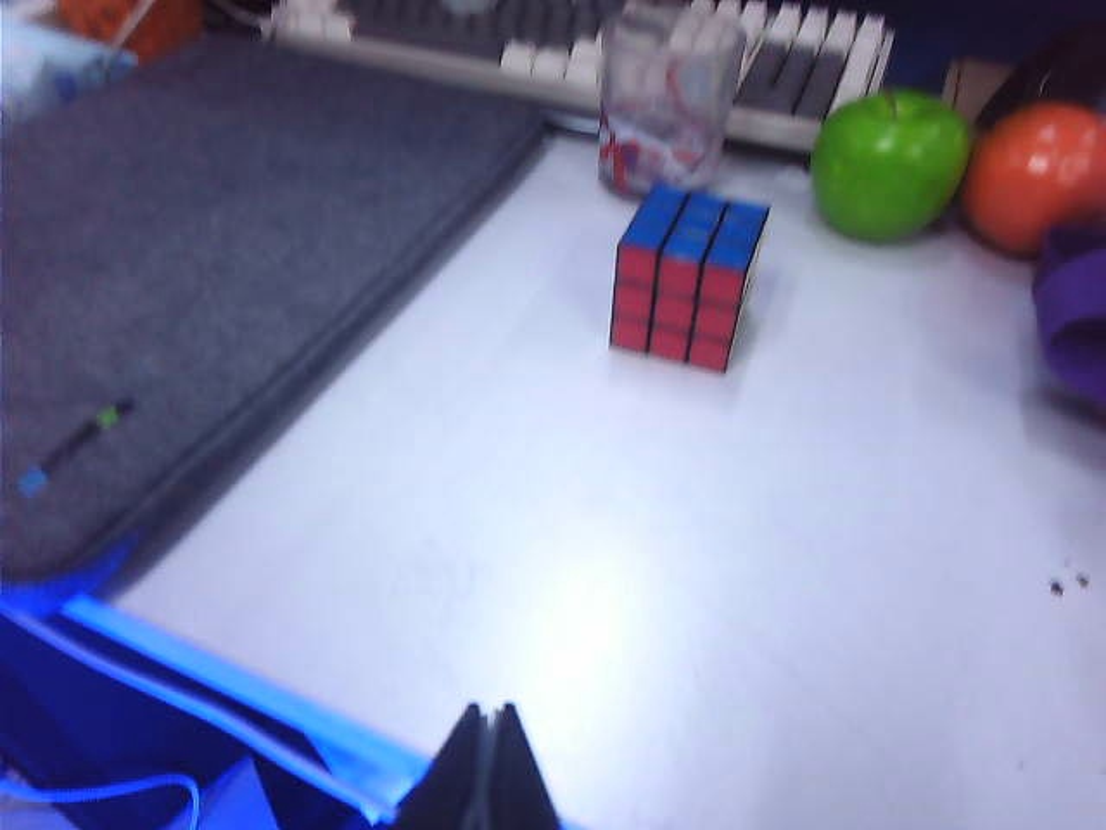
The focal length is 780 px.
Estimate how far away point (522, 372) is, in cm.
35.9
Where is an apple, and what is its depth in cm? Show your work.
Position in the image: (889, 159)
Opposite edges: (816, 141), (955, 187)
Apparent span = sqrt((955 - 816)^2 + (187 - 141)^2) = 146 px
Actual span ≈ 7.6 cm
Depth = focal length * actual span / apparent span = 780 * 7.6 / 146 = 40.6 cm
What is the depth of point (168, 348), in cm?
32.8
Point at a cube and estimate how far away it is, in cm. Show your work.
Position in the image: (688, 246)
Opposite edges: (661, 355), (702, 193)
Apparent span = sqrt((702 - 661)^2 + (355 - 193)^2) = 167 px
Actual span ≈ 7.8 cm
Depth = focal length * actual span / apparent span = 780 * 7.8 / 167 = 36.4 cm
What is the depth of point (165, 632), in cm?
26.0
